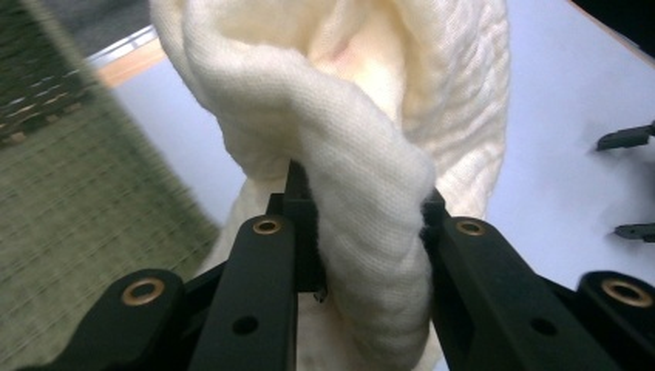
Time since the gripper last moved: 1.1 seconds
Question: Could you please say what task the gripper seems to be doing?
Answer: Picking up or handling a cream cloth

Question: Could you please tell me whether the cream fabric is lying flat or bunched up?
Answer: Bunched up

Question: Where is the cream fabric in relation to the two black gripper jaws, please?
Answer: Between the jaws

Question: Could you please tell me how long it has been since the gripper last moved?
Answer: 1.1 seconds

Question: Camera distance of the spot @ (348, 116)?
Answer: roughly 0.068 meters

